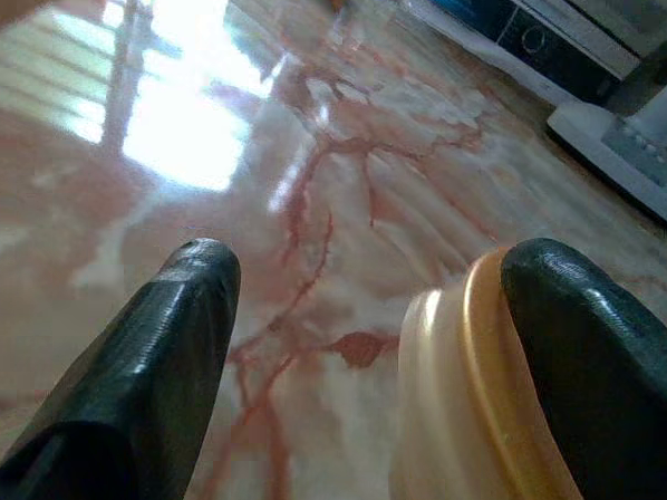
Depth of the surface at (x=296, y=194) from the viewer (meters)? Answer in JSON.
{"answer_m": 0.204}
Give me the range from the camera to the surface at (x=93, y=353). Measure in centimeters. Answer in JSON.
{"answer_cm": 6.2}
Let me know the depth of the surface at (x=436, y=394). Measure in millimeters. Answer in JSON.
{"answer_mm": 97}
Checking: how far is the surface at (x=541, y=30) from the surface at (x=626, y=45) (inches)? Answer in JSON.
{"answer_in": 7.0}
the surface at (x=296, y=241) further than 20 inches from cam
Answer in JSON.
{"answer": false}
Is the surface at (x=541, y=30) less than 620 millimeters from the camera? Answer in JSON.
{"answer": false}
